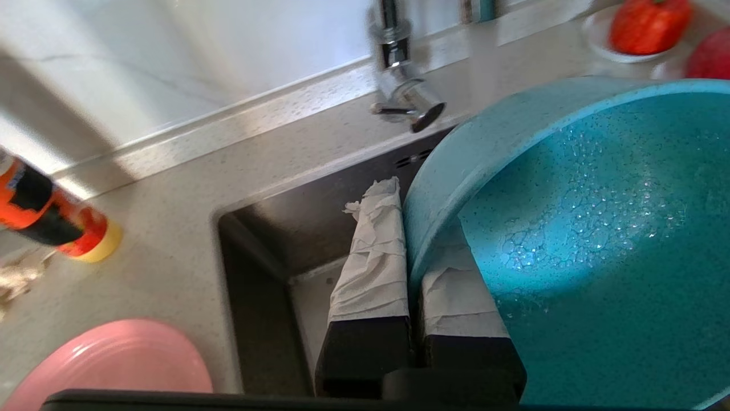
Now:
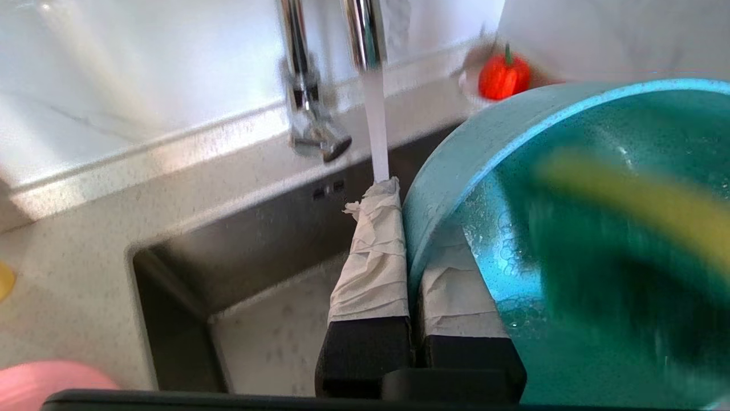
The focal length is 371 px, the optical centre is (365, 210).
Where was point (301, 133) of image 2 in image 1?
[387, 96]
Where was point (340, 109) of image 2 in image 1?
[432, 66]
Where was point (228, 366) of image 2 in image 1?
[306, 327]
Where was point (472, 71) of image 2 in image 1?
[603, 13]
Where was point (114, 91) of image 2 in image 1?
[198, 53]
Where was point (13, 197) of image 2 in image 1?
[118, 159]
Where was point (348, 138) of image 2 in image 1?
[440, 103]
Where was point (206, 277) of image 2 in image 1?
[286, 242]
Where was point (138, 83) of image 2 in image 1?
[220, 44]
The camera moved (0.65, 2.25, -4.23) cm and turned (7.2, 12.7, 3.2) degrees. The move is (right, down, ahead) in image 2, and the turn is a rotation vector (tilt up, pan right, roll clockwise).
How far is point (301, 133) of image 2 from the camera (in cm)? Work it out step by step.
Match in image 1: (387, 96)
Lens distortion: small
With the camera's turn undone = (387, 96) rotated by (-7.2, -12.7, -3.2) degrees = (300, 146)
Parallax in y = 146 − 133 = 13 px
Pixels from centre = 146 − 210 = -64 px
Depth = (focal length × move down − pixels from centre × move ahead) / parallax = (371 × 2.25 − (-64) × (-4.23)) / 13 = (834.75 − 270.72) / 13 = 564.03 / 13 = 43.4 cm
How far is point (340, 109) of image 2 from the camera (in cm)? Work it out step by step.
Match in image 1: (432, 66)
Lens distortion: small
With the camera's turn undone = (432, 66) rotated by (-7.2, -12.7, -3.2) degrees = (342, 118)
Parallax in y = 118 − 109 = 9 px, too small to triangulate
Depth by eye ≈ 54.7 cm
